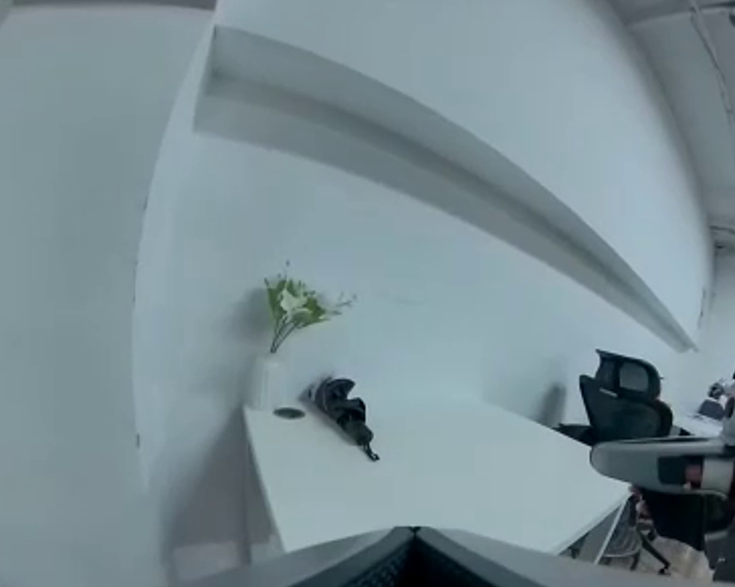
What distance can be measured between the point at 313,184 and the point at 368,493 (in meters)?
0.644

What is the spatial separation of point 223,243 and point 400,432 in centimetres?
54.4

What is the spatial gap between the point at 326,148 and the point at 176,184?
33.3 centimetres

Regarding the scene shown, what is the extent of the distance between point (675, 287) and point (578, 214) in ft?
5.462

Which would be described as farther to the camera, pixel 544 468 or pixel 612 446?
pixel 544 468

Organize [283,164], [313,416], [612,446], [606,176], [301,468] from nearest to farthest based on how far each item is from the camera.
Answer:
[612,446], [301,468], [313,416], [283,164], [606,176]

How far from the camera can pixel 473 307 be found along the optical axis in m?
0.925

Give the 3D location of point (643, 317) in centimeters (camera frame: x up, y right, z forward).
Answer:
(-5.4, 190.3, 164.8)

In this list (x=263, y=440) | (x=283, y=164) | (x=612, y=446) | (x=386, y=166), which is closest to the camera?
(x=612, y=446)

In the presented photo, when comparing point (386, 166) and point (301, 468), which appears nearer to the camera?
point (301, 468)

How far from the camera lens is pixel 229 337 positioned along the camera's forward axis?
0.637 metres

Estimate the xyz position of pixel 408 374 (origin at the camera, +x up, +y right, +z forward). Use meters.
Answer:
(-0.223, 0.114, 0.824)

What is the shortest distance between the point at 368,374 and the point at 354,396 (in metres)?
0.069

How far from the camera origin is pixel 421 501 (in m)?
0.341

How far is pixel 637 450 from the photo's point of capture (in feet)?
0.435

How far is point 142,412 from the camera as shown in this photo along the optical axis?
0.435 m

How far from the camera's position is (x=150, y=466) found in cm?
44.6

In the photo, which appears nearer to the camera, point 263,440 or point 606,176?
point 263,440

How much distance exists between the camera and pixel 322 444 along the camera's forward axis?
1.593 ft

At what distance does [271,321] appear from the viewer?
675 millimetres

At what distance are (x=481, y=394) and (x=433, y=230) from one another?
1.851 ft

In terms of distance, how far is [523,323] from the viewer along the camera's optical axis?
103.6cm

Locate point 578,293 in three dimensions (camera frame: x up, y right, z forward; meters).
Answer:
(0.045, 0.946, 1.211)
